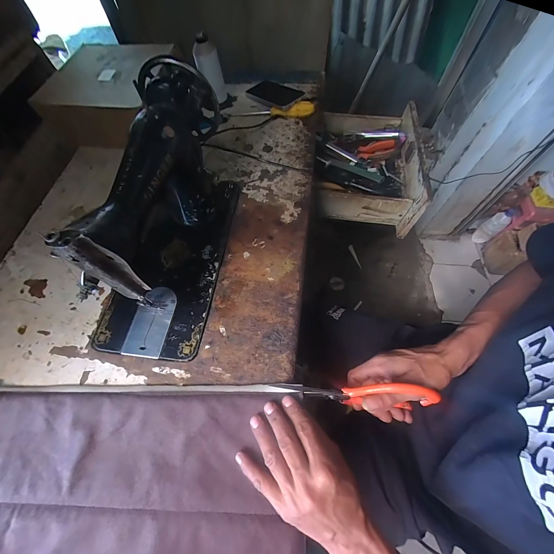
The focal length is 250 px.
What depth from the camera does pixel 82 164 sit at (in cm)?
57.5

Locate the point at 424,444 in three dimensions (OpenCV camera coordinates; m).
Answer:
(0.215, 0.245, 0.362)

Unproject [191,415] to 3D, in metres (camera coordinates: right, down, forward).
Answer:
(-0.114, 0.186, 0.333)

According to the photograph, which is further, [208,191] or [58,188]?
[58,188]

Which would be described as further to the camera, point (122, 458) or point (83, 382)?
point (83, 382)

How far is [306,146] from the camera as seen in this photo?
1.882 ft

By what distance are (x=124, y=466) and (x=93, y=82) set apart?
2.459 ft

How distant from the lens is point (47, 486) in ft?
1.006

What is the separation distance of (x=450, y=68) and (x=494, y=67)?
99.7 cm

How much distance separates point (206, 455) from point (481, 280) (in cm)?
140.0

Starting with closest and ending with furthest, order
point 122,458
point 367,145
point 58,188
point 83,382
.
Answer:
point 122,458 → point 83,382 → point 58,188 → point 367,145

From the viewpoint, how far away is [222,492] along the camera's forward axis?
11.64 inches

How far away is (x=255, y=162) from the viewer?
0.552 metres

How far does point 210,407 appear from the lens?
33.5 centimetres

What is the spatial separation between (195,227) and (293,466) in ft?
1.366

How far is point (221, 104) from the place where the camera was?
64.3cm

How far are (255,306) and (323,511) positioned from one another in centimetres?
25.9

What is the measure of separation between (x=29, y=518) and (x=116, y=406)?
136 millimetres

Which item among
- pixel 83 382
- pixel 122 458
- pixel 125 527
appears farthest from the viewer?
pixel 83 382

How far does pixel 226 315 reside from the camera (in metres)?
0.407

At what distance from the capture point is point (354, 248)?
129.0 cm

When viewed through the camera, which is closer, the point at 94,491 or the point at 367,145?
the point at 94,491

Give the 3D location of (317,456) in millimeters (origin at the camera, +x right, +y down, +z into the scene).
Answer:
(43, 191, 264)
